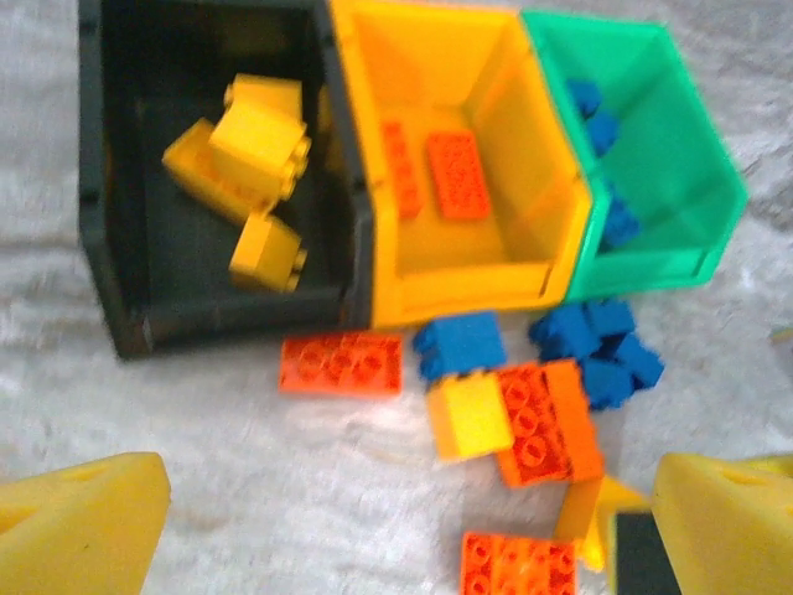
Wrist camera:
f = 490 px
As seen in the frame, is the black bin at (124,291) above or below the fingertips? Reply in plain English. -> In the frame, the black bin at (124,291) is above the fingertips.
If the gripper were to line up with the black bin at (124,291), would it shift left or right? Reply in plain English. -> That's left.
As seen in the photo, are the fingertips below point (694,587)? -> No.
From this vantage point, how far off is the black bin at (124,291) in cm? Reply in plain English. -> The camera is 20.9 centimetres from the black bin at (124,291).
